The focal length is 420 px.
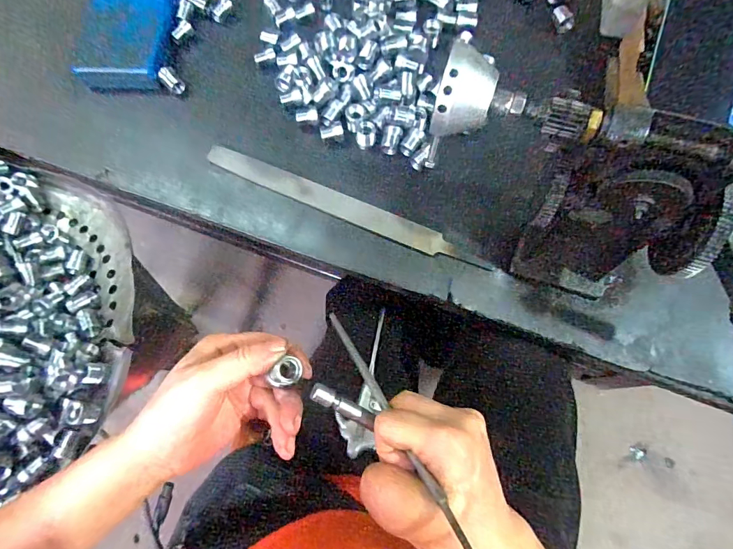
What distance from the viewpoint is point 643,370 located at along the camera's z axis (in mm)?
385

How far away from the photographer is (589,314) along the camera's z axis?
392 mm

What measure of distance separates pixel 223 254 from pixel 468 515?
86.9cm

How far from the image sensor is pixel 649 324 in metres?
0.385

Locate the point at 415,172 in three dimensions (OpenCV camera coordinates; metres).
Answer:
(0.048, -0.102, 0.420)

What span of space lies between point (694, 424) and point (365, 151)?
889 mm

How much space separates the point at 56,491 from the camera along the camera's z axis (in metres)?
0.259

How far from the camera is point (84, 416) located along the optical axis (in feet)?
1.273

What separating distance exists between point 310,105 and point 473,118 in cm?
22.9

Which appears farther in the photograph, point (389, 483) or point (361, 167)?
point (361, 167)

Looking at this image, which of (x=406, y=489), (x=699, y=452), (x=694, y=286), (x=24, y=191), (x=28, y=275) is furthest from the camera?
(x=699, y=452)

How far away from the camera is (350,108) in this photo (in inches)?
16.81

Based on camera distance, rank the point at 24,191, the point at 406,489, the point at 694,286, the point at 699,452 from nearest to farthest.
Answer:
the point at 406,489, the point at 694,286, the point at 24,191, the point at 699,452

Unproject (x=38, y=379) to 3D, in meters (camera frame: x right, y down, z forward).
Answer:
(-0.301, 0.096, 0.379)

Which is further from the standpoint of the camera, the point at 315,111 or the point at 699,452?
the point at 699,452

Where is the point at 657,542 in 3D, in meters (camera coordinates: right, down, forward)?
(0.586, 0.539, 0.887)

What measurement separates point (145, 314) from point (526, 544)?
15.30 inches

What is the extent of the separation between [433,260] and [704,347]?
0.796ft

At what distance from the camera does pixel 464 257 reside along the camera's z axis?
40.0cm

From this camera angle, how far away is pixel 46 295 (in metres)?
0.420

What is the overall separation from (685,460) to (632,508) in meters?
0.148

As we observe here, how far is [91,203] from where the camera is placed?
0.475 meters
